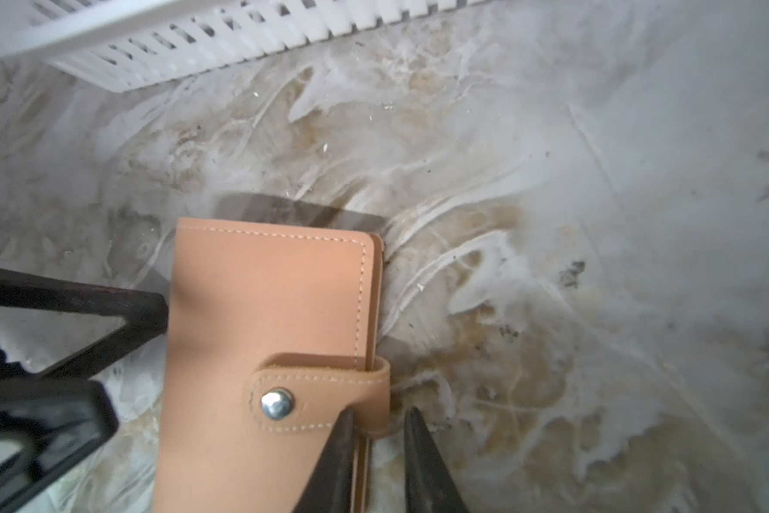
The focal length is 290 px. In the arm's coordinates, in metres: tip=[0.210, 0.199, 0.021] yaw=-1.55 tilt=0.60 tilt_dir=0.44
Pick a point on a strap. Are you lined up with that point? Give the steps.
Strap: at (317, 383)
Spot straight below the gripper: (382, 426)
Gap right in the picture: about -0.019 m
Gap up in the picture: about 0.014 m
Picture right, in the arm's axes = (cos(yaw), sin(yaw)) = (cos(-1.55), sin(-1.55)) = (0.021, -1.000)
Picture up, in the arm's axes = (-sin(yaw), cos(yaw)) = (1.000, 0.021)
Move = gap right * picture right + gap up * picture up = -0.019 * (0.021, -1.000) + 0.014 * (1.000, 0.021) = (0.014, 0.019) m
Target = tip + move = (0.210, 0.199) + (0.014, 0.019) = (0.224, 0.218) m
Distance to move = sqrt(0.014^2 + 0.019^2) = 0.024 m
Lined up (within 0.02 m)? 0.024 >= 0.02, so no
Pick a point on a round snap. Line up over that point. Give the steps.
Round snap: at (277, 403)
Spot straight below the gripper: (382, 426)
Gap right in the picture: about -0.031 m
Gap up in the picture: about 0.008 m
Picture right, in the arm's axes = (cos(yaw), sin(yaw)) = (cos(-1.55), sin(-1.55)) = (0.021, -1.000)
Picture up, in the arm's axes = (-sin(yaw), cos(yaw)) = (1.000, 0.021)
Move = gap right * picture right + gap up * picture up = -0.031 * (0.021, -1.000) + 0.008 * (1.000, 0.021) = (0.007, 0.031) m
Target = tip + move = (0.210, 0.199) + (0.007, 0.031) = (0.217, 0.230) m
Distance to move = sqrt(0.007^2 + 0.031^2) = 0.032 m
Already lined up (within 0.02 m)? 0.032 >= 0.02, so no
